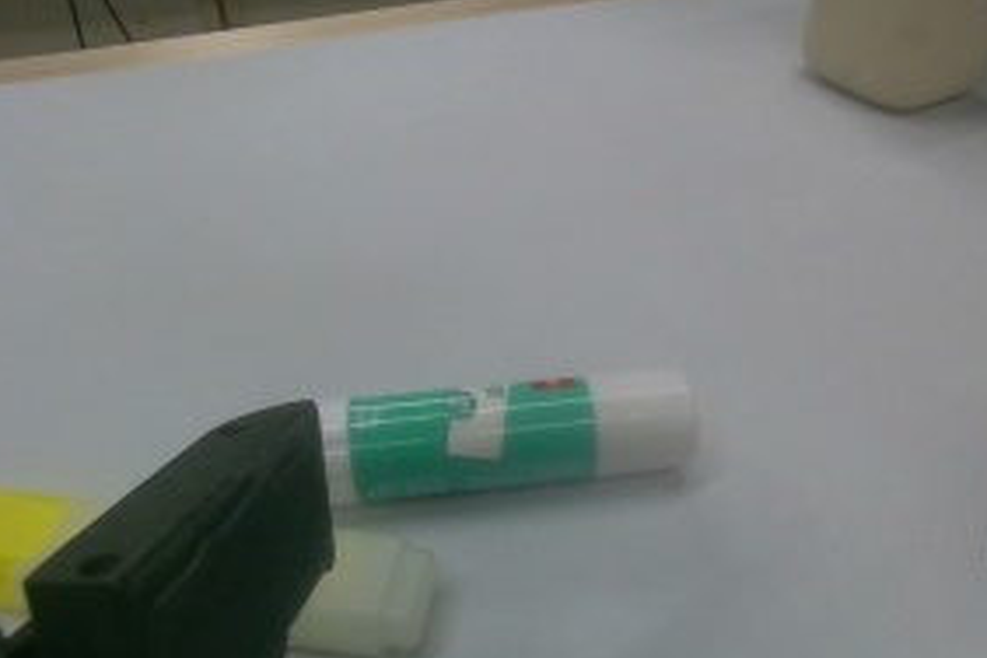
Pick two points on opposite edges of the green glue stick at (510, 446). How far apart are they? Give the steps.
True span: about 2.4 cm
Endpoints: (504, 382), (514, 483)
Apparent span = sqrt((514 - 504)^2 + (483 - 382)^2) = 101 px
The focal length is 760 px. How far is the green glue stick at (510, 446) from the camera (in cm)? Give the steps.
Distance from the camera = focal length * true span / apparent span = 760 * 2.4 / 101 = 18.1 cm
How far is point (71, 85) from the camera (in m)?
0.347
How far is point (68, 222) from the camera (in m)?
0.268
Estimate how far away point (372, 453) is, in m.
0.173
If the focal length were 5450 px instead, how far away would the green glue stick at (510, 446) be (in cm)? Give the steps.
Distance from the camera = focal length * true span / apparent span = 5450 * 2.4 / 101 = 129.5 cm
